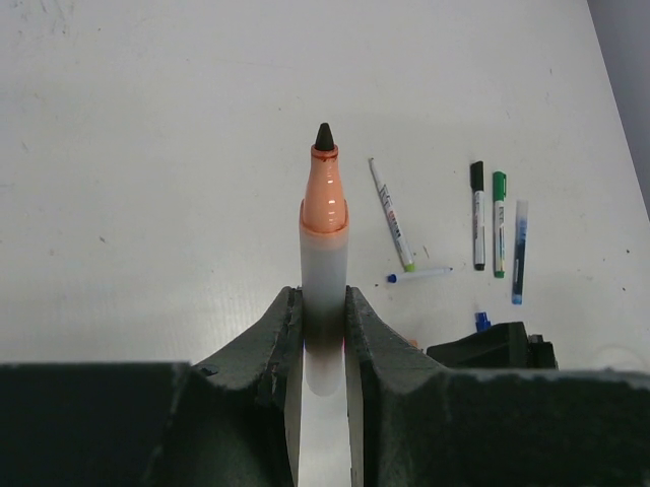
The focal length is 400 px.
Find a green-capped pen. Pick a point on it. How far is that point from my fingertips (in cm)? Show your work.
Where the fingertips would meet: at (325, 295), depth ≈ 14.9 cm
Green-capped pen: at (498, 177), depth ≈ 51.4 cm
Ahead = object depth − fingertip depth = 51.4 − 14.9 = 36.5 cm
Right of the fingertips ≈ 22.4 cm
Down from the fingertips ≈ -11.0 cm
Total distance = √(ahead² + right² + down²) = √(36.5² + 22.4² + (-11.0)²) = 44.2 cm
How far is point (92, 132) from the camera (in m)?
0.327
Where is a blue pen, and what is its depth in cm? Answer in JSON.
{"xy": [522, 205], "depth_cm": 53.2}
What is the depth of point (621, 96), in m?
0.712
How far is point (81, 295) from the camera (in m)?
0.302
